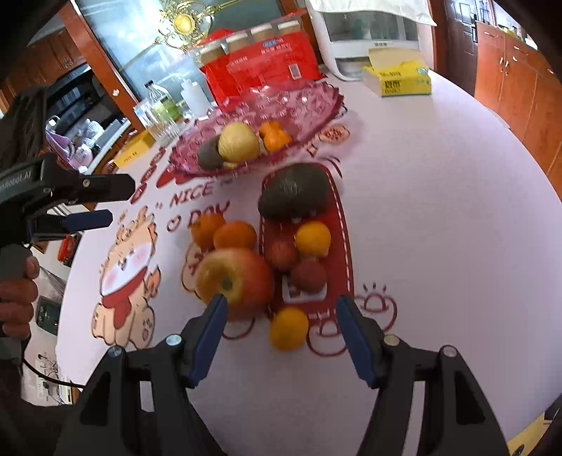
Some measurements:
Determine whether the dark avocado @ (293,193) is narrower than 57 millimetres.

no

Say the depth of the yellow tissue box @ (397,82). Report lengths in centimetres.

Somewhere near 29.3 centimetres.

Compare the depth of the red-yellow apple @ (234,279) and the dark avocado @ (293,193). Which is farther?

The dark avocado.

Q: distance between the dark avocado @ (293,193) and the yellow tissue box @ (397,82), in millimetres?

Straight line: 360 millimetres.

